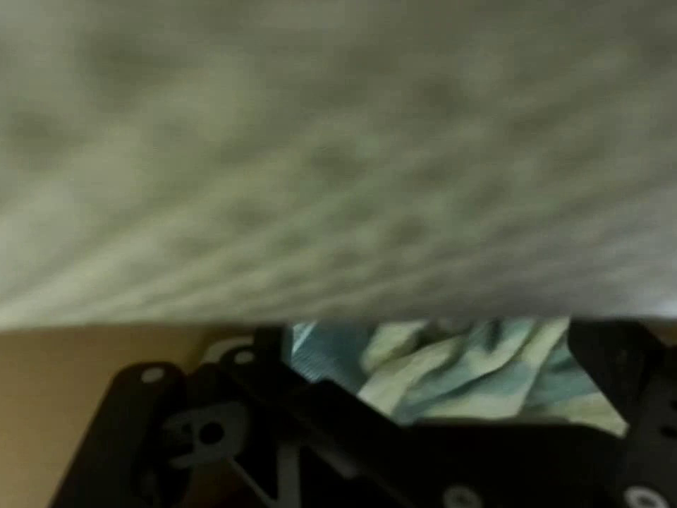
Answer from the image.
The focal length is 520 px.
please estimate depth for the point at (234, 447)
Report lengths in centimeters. That's 11.7 centimeters.
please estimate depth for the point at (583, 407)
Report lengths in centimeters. That's 22.1 centimeters.
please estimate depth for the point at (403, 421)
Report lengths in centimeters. That's 22.4 centimeters.
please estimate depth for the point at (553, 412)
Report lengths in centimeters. That's 22.9 centimeters.
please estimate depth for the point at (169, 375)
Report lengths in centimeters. That's 10.8 centimeters.
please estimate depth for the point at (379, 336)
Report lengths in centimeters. That's 22.9 centimeters.
